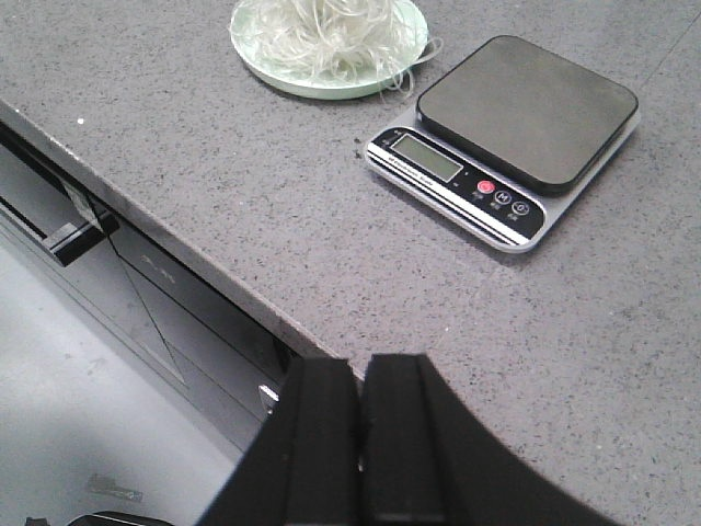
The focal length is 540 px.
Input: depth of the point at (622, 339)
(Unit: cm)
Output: 34.8
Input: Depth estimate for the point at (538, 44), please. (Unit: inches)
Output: 21.2
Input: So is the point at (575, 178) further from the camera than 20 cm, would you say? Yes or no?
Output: Yes.
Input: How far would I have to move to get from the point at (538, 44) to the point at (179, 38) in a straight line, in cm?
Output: 35.1
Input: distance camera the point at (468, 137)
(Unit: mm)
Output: 402
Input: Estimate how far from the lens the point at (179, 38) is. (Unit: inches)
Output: 20.5
